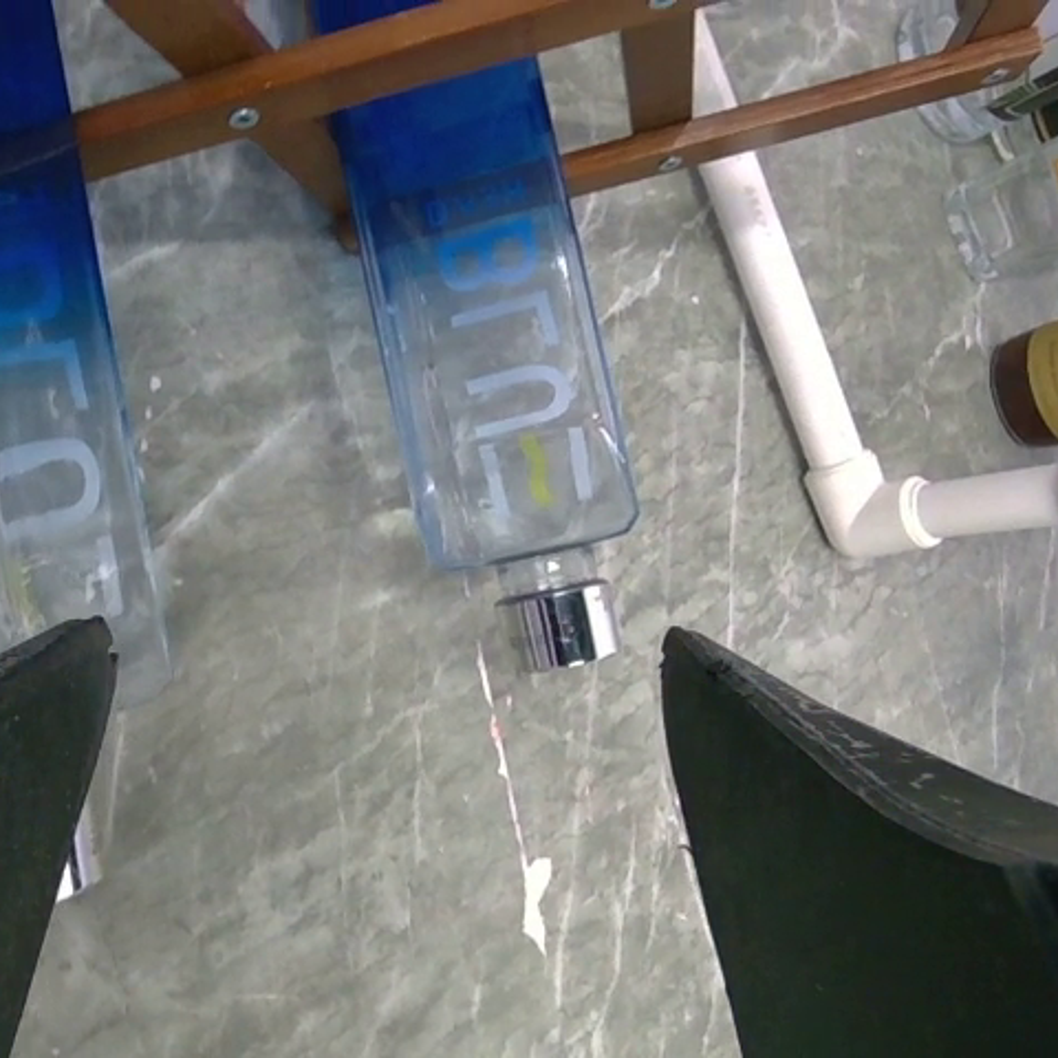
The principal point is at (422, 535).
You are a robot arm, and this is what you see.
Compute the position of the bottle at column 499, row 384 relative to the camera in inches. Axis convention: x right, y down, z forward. (1.0, -1.9, 12.3)
